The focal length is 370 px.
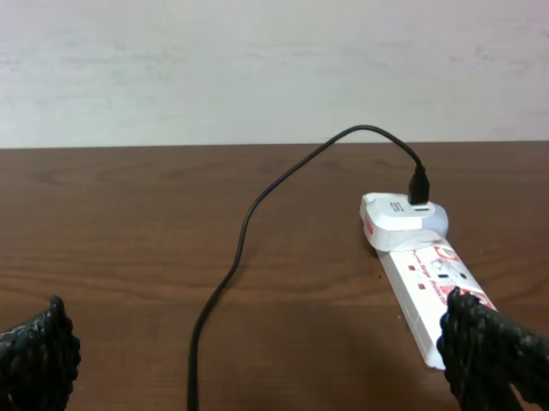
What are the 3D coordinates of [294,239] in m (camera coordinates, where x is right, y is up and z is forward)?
(0.020, -0.035, 0.393)

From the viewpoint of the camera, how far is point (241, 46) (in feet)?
1.752

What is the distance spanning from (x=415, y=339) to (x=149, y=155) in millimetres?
458

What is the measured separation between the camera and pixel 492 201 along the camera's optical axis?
1.503 feet

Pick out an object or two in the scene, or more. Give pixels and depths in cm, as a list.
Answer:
- pale wall (254,69): 55.3 cm
- white adapter (403,217): 33.4 cm
- socket (431,274): 30.9 cm

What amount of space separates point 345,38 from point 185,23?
229 mm

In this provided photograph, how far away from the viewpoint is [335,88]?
0.573 meters

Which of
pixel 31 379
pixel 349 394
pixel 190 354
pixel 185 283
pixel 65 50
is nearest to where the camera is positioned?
pixel 31 379

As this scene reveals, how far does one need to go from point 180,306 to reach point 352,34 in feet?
1.446

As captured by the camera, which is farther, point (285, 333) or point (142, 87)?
point (142, 87)

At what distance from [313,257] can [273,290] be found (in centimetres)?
6.0

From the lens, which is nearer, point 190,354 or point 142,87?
point 190,354

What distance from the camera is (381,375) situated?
0.260 meters

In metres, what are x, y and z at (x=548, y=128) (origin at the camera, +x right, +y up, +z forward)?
(0.438, 0.124, 0.619)

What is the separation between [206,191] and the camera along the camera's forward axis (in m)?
0.480

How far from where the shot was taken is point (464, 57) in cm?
55.6

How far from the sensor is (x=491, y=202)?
456 mm

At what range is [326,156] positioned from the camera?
0.567 meters
